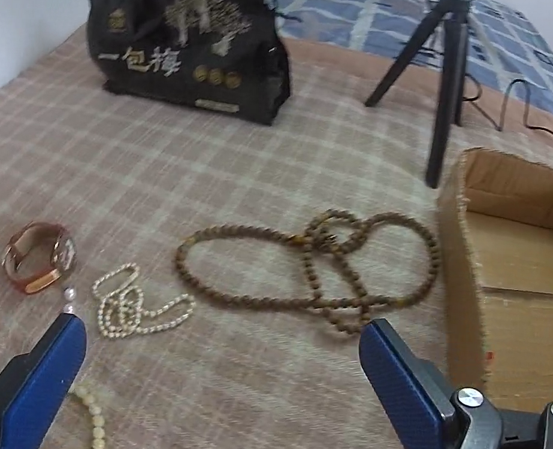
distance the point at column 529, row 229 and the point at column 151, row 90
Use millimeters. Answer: roughly 421 mm
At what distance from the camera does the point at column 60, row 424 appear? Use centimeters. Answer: roughly 17.2 cm
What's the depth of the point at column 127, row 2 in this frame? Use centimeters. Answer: roughly 32.3 cm
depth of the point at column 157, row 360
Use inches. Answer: roughly 8.1 in
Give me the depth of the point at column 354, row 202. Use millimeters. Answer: roughly 301 mm
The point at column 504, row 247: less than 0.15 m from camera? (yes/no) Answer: no
